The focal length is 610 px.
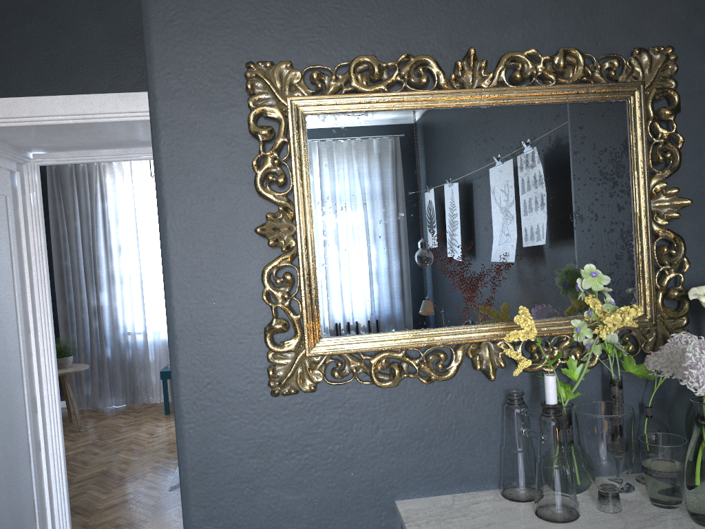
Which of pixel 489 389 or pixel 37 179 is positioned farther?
pixel 37 179

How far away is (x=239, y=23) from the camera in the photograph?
4.62 ft

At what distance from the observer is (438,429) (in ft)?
4.88

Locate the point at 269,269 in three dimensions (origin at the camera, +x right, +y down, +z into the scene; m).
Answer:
(-0.19, -0.01, 1.40)

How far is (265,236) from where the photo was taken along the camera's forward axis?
139cm

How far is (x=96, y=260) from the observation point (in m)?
6.87

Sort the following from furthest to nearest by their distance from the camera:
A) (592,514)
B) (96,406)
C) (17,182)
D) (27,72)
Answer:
(96,406) > (17,182) > (27,72) > (592,514)

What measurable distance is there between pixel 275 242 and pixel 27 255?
2.45 metres

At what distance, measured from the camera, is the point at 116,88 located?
2473 mm

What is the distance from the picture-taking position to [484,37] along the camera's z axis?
147 centimetres

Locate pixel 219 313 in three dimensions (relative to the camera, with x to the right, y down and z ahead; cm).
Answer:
(-31, 9, 142)

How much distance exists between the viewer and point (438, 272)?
1454mm

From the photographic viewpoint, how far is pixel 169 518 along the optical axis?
3806 millimetres

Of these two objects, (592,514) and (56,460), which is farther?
(56,460)

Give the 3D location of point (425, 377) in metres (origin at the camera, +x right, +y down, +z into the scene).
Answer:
(0.17, 0.24, 1.44)

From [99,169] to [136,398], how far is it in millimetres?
2620

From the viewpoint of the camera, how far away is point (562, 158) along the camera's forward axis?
4.85 feet

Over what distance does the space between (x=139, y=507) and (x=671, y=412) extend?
3516 mm

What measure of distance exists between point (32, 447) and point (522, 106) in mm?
3005

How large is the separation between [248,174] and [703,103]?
3.77ft

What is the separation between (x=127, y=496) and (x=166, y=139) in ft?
11.6

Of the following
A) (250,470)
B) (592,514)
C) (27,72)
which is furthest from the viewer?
(27,72)

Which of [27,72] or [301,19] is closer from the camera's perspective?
[301,19]
